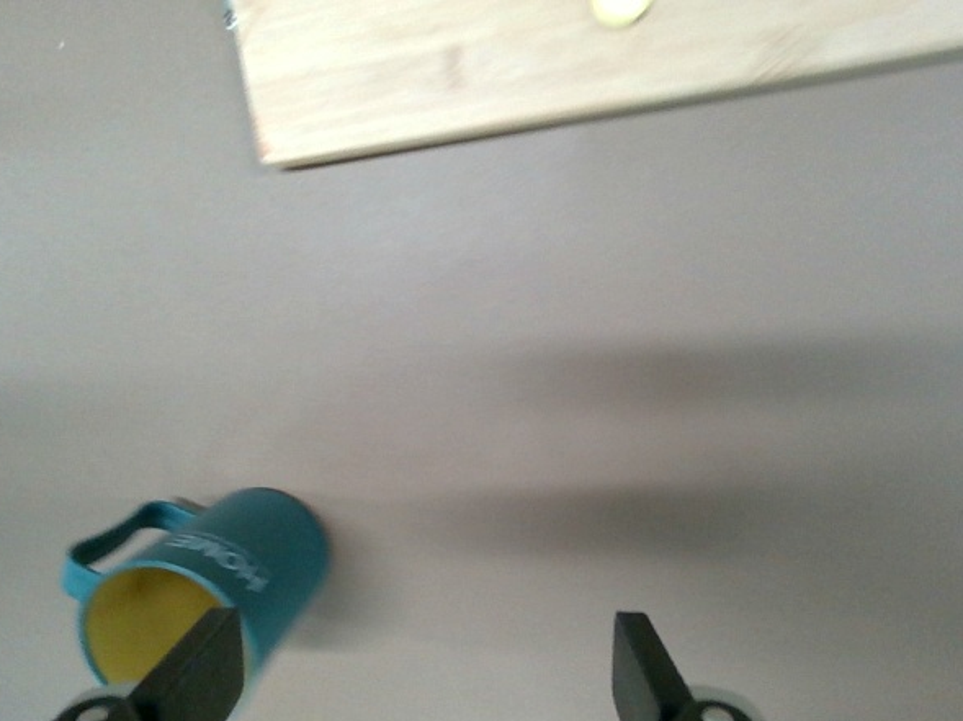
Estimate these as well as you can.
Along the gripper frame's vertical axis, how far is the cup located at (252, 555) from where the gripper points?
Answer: down by 31 millimeters
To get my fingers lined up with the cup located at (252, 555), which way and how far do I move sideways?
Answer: left by 93 millimeters
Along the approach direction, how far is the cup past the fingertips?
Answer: 130 millimeters
